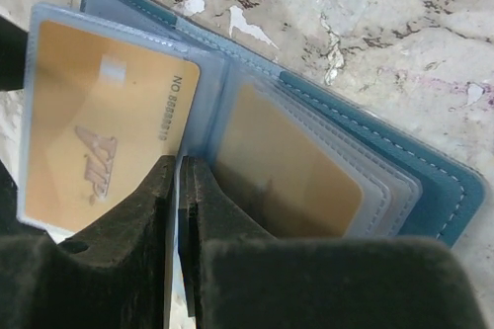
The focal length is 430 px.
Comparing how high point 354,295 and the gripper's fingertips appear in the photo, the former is lower.
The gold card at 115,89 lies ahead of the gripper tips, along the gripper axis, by 1.2 cm.
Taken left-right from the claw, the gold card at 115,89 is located 2.0 cm to the left.
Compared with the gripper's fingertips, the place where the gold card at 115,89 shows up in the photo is higher.
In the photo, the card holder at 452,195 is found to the right of the gripper.
